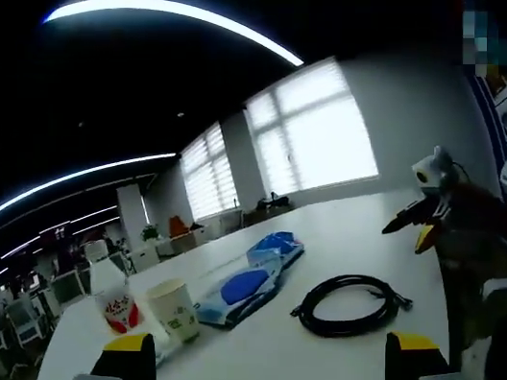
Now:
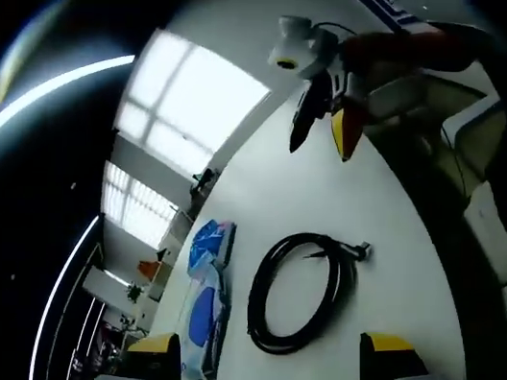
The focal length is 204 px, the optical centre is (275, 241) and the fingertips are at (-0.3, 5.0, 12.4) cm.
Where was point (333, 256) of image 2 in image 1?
[388, 299]
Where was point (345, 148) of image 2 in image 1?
[420, 247]
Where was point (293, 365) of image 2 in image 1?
[324, 345]
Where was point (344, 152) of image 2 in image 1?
[418, 248]
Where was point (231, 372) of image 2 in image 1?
[252, 332]
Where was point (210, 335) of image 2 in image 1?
[248, 300]
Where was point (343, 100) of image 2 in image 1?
[437, 220]
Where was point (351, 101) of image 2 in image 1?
[441, 225]
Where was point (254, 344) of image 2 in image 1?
[298, 319]
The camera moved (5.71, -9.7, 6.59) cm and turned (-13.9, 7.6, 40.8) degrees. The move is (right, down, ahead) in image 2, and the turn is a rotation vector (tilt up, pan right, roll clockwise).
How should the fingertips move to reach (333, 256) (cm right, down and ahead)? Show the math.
In image 1: (388, 299)
Lens distortion: too large to triangulate
Depth by eye ≈ 16.9 cm
Right of the camera ≈ 5.0 cm
Down from the camera ≈ 1.3 cm
From the fingertips = (right, down, depth) - fingertips = (5.0, 1.3, 16.9) - (-0.3, 5.0, 12.4) = (5.3, -3.7, 4.5) cm
Between the fingers? no
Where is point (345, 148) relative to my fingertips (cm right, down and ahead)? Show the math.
In image 1: (420, 247)
Lens distortion: too large to triangulate
Depth by eye ≈ 16.7 cm
Right of the camera ≈ 6.5 cm
Down from the camera ≈ -8.7 cm
From the fingertips = (right, down, depth) - fingertips = (6.5, -8.7, 16.7) - (-0.3, 5.0, 12.4) = (6.8, -13.7, 4.3) cm
Between the fingers? no
